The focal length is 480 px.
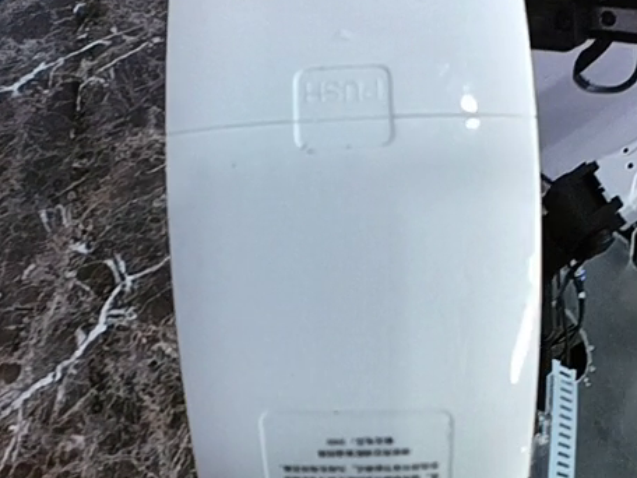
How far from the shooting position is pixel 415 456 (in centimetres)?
6.6

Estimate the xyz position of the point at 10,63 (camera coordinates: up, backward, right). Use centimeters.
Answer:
(18.6, -42.1, -33.5)

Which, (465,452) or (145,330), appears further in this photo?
(145,330)

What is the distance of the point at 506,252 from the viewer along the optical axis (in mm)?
63

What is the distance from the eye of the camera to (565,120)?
0.642 meters

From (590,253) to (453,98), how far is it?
0.472 metres

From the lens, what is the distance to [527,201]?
6.2cm

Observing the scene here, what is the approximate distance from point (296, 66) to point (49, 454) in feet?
1.019

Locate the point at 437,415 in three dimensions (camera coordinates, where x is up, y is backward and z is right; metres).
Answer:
(-0.026, -0.066, 0.017)

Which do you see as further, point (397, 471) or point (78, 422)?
point (78, 422)

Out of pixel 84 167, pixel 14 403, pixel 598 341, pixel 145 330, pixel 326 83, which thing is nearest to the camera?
pixel 326 83

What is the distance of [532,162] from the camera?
0.062 meters

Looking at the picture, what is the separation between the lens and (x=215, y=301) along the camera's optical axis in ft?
0.225

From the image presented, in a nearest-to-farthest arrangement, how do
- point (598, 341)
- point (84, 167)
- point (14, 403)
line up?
point (14, 403) < point (84, 167) < point (598, 341)

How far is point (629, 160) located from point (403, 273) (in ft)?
1.520

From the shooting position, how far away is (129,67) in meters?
0.484

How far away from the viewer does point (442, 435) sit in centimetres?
6.6

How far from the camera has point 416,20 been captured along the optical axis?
0.061 metres

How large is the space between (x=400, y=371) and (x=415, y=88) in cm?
4.0

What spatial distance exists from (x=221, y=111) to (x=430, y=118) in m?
0.029

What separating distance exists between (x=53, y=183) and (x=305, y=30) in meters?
0.384

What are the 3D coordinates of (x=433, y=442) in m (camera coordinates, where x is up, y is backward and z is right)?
(-0.030, -0.066, 0.017)
